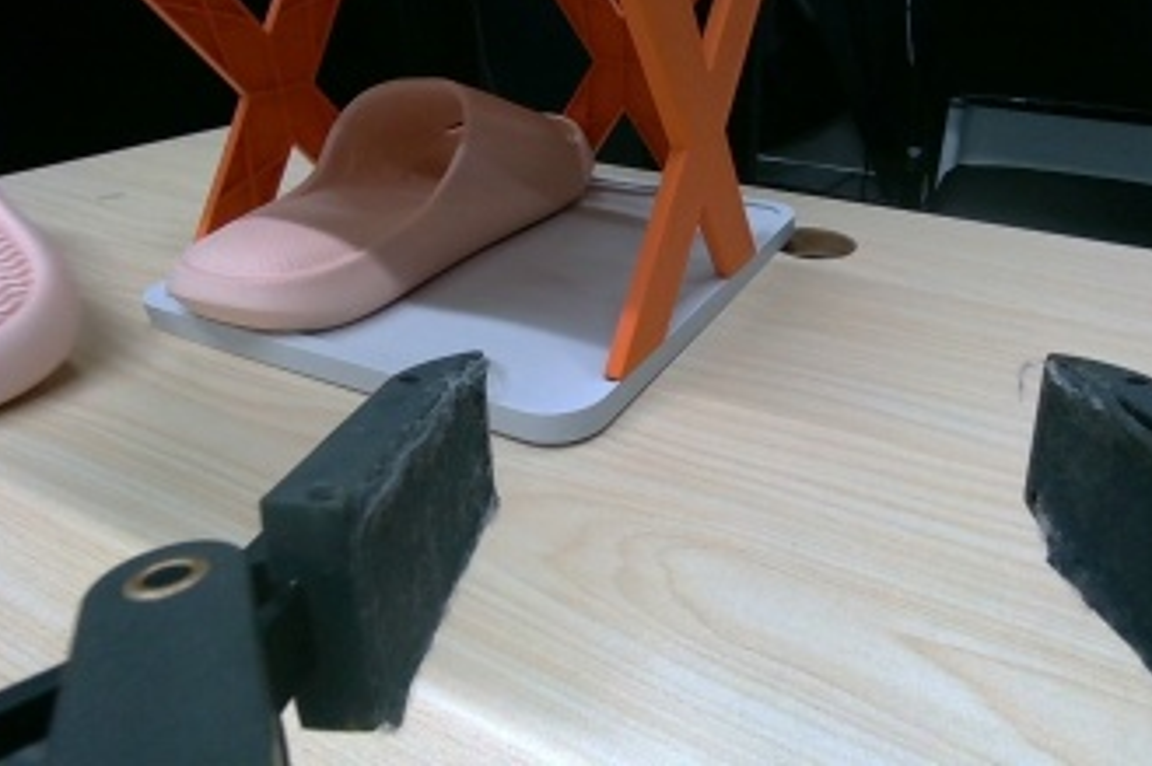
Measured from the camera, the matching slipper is 41.1 centimeters away.
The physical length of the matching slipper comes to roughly 19.6 centimeters.
